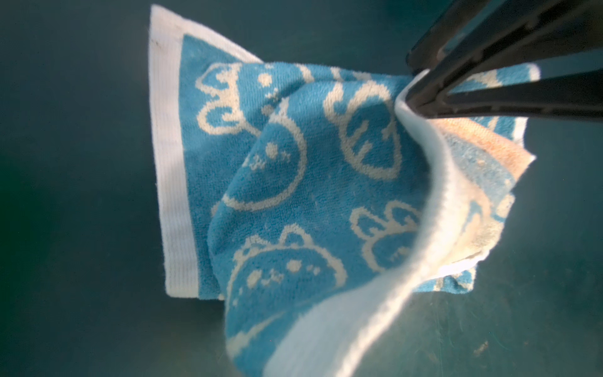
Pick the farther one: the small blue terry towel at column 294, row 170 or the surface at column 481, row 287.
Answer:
the surface at column 481, row 287
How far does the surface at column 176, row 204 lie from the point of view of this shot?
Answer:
approximately 11.9 cm
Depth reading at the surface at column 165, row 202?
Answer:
approximately 11.8 cm
